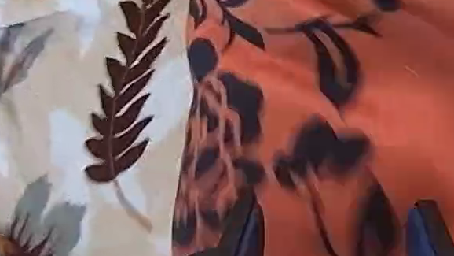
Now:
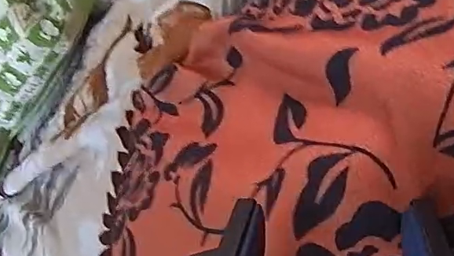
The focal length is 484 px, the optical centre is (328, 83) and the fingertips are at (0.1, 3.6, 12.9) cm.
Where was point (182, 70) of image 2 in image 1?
out of view
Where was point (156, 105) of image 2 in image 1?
[226, 20]
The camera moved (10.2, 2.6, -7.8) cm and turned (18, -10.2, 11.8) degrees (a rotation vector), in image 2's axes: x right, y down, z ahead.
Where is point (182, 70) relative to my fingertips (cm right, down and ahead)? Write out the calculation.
Same point in image 1: out of view, so can't triangulate
Depth by eye ≈ 25.5 cm
Right of the camera ≈ -8.0 cm
Down from the camera ≈ -0.7 cm
Offset = (right, down, depth) - fingertips = (-8.0, -0.7, 25.5) - (0.1, 3.6, 12.9) = (-8.1, -4.3, 12.6) cm
Would closing now pinch that exact spot? no
